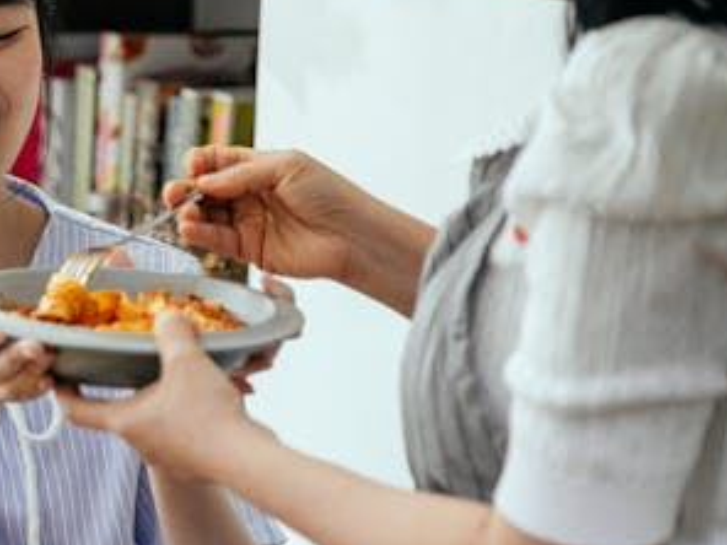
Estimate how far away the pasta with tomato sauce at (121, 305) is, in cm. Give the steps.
Endpoints: (1, 307), (241, 325)
True size ≈ 14.2 cm
Size in pixels = √((241 - 1)² + (325 - 307)²) = 241 px
Focal length ≈ 2180 px
Distance = focal length × true size / size in pixels = 2180 × 14.2 / 241 = 128.4 cm
